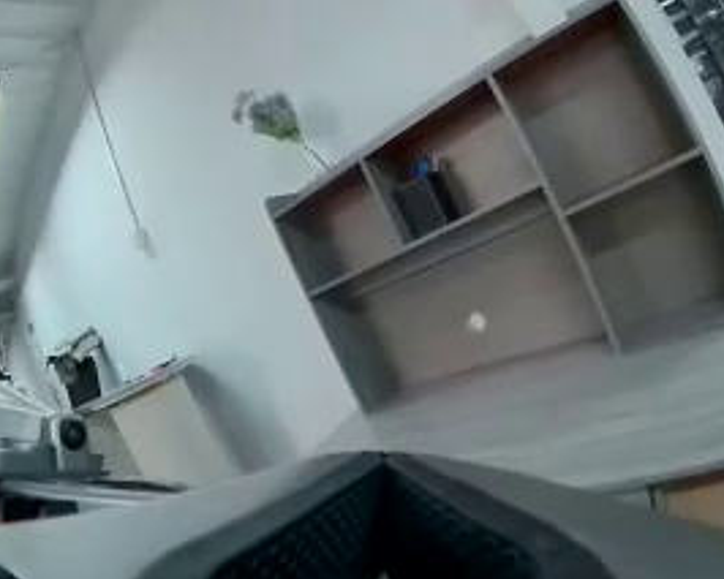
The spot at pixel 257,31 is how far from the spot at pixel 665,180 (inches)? 26.1
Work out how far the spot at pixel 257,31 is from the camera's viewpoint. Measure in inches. 24.6
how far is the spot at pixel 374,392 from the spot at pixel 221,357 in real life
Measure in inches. 18.5
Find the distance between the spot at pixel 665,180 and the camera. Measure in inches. 14.2
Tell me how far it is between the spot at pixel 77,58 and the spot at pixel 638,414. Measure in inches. 61.1
